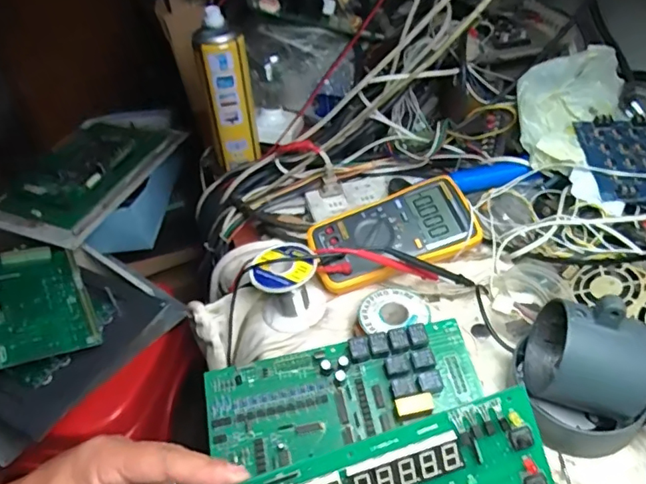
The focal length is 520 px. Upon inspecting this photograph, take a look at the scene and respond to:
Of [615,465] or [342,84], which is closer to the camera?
[615,465]

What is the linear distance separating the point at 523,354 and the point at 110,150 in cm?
74.3

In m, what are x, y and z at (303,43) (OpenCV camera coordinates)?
(-0.028, -0.291, 0.768)

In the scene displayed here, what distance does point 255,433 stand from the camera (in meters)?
0.428

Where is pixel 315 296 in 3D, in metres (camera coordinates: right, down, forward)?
(-0.008, 0.057, 0.548)

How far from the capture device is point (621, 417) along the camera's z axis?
0.395 m

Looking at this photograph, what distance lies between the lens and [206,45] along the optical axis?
0.635 meters

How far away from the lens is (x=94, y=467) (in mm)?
296

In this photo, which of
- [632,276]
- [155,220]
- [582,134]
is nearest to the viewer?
[632,276]

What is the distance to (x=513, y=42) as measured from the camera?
683 mm

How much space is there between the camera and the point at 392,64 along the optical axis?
700 mm

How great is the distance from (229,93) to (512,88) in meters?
0.363

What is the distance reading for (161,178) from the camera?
89.8 cm

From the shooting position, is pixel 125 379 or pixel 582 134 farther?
pixel 125 379

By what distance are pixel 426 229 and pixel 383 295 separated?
0.097 m

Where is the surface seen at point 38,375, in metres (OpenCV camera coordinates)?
(-0.348, 0.164, 0.652)

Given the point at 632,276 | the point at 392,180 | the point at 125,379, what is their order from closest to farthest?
the point at 632,276
the point at 392,180
the point at 125,379

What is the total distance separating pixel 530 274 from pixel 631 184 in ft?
0.487

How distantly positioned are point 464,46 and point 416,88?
135mm

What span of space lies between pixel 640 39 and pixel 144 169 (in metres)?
0.775

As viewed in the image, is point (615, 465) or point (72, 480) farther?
point (615, 465)

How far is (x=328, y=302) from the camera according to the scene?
54.7 cm

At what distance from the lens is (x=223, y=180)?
721mm
